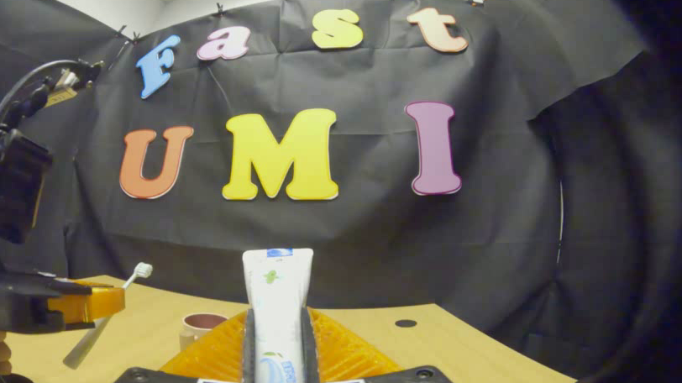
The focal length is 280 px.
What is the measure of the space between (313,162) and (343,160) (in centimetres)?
8.6

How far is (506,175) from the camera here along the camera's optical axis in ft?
2.218

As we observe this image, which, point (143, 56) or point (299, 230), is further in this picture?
point (143, 56)

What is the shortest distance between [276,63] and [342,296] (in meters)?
0.930

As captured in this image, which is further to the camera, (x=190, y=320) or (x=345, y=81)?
(x=345, y=81)

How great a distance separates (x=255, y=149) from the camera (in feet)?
2.611

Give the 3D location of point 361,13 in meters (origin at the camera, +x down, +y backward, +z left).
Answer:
(-0.842, -0.902, -0.141)

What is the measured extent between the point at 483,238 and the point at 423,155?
31.1cm

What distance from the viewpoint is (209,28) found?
973 mm

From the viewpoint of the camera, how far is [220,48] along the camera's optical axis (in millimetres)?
927

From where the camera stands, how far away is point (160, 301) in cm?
57.5

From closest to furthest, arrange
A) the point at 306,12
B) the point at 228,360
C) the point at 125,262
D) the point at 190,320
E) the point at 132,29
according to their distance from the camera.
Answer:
the point at 228,360
the point at 190,320
the point at 125,262
the point at 306,12
the point at 132,29

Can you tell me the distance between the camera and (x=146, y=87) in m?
0.910

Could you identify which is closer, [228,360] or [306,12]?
[228,360]

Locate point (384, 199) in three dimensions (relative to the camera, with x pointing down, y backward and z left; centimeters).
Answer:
(2.4, -72.0, -11.8)

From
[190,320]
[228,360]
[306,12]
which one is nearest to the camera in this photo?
[228,360]

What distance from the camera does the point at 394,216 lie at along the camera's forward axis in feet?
2.344

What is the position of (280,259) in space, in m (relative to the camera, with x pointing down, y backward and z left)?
(0.048, -0.156, 0.035)

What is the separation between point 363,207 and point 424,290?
0.329m

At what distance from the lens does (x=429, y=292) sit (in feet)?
2.282

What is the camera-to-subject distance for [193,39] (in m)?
0.960

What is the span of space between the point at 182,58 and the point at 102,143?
0.586 meters

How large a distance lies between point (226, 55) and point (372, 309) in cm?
118.8
